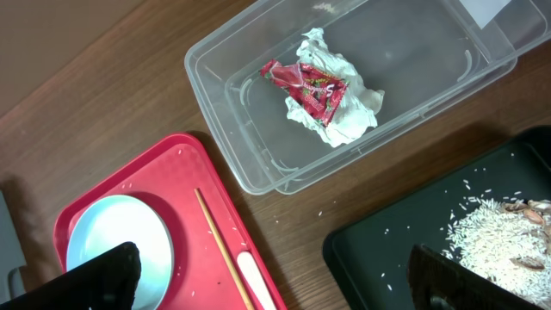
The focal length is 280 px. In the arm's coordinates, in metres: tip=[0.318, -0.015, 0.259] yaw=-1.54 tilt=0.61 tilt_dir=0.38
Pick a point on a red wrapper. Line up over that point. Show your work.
Red wrapper: at (316, 89)
Where the gripper would land: (323, 211)
Offset right in the picture ≈ -0.002 m
Offset up in the picture ≈ 0.142 m
Picture right, in the arm's axes = (cos(yaw), sin(yaw)) = (cos(-1.54), sin(-1.54)) = (0.031, -1.000)
Picture up, in the arm's axes = (-sin(yaw), cos(yaw)) = (1.000, 0.031)
Move = offset right × picture right + offset up × picture up = -0.002 × (0.031, -1.000) + 0.142 × (1.000, 0.031) = (0.142, 0.006) m
New position = tip + move = (0.318, -0.015) + (0.142, 0.006) = (0.460, -0.009) m
Length of the move = √(0.142² + 0.006²) = 0.142 m
Lined up before the move (within 0.02 m)? 0.142 ≥ 0.02, so no
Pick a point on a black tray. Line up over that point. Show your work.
Black tray: at (364, 253)
Where the gripper would land: (323, 211)
Offset right in the picture ≈ 0.048 m
Offset up in the picture ≈ -0.048 m
Picture right, in the arm's axes = (cos(yaw), sin(yaw)) = (cos(-1.54), sin(-1.54)) = (0.031, -1.000)
Picture up, in the arm's axes = (-sin(yaw), cos(yaw)) = (1.000, 0.031)
Move = offset right × picture right + offset up × picture up = 0.048 × (0.031, -1.000) + (-0.048) × (1.000, 0.031) = (-0.047, -0.049) m
New position = tip + move = (0.318, -0.015) + (-0.047, -0.049) = (0.271, -0.064) m
Length of the move = √((-0.047)² + (-0.049)²) = 0.068 m
Lined up before the move (within 0.02 m)? 0.068 ≥ 0.02, so no
